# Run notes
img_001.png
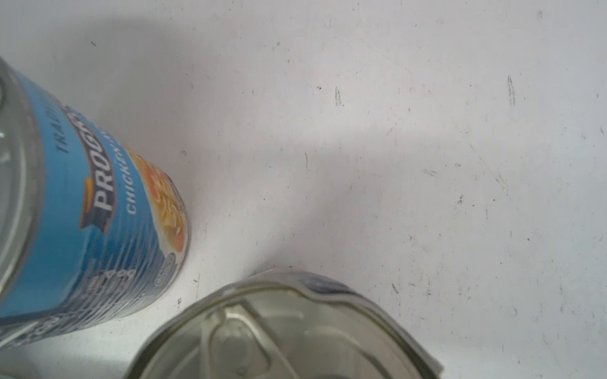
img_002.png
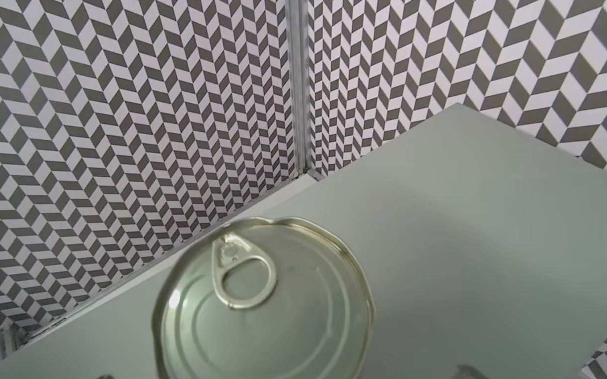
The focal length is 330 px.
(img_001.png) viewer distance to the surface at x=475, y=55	21cm
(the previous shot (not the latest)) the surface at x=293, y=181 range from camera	19cm
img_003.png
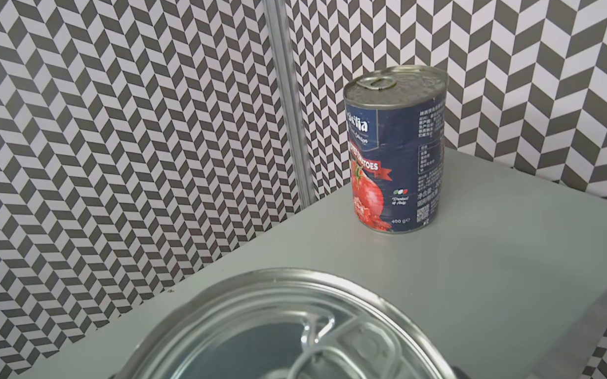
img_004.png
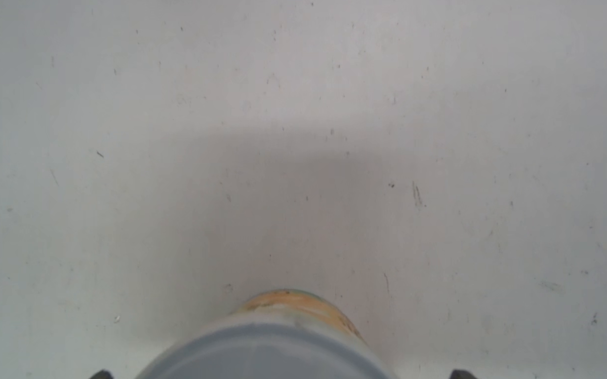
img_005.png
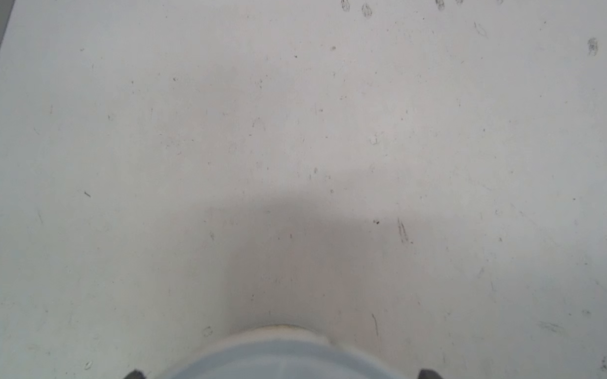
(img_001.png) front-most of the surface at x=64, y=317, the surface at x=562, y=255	the surface at x=64, y=317
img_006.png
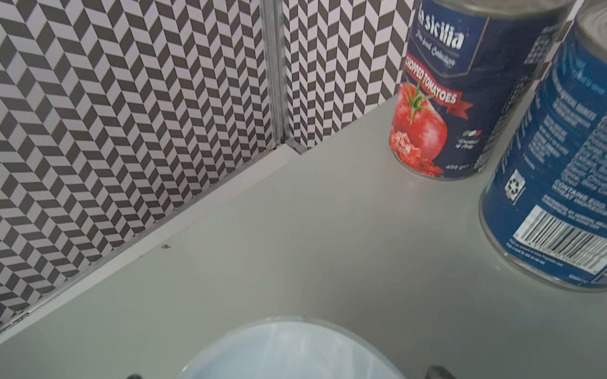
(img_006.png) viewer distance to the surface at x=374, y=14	51cm
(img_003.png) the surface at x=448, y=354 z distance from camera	20cm
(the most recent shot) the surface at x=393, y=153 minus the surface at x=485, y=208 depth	5cm
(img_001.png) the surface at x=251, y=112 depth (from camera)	19cm
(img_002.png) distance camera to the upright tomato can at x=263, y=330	11cm
